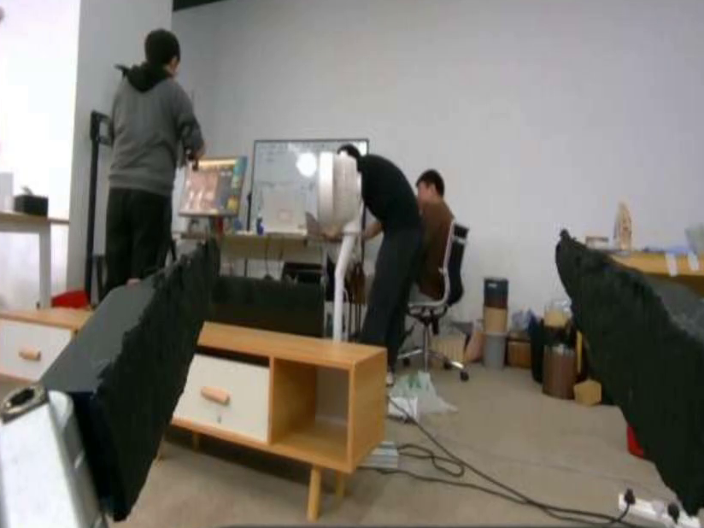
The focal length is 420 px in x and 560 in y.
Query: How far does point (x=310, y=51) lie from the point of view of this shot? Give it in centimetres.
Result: 477.3 cm
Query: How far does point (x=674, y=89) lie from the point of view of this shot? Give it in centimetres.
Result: 344.4 cm
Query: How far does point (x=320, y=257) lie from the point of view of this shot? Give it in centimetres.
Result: 292.2 cm
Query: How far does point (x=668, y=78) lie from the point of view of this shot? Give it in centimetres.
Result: 346.5 cm
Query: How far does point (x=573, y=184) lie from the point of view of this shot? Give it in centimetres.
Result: 368.2 cm
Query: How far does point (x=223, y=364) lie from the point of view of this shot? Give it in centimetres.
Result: 141.1 cm
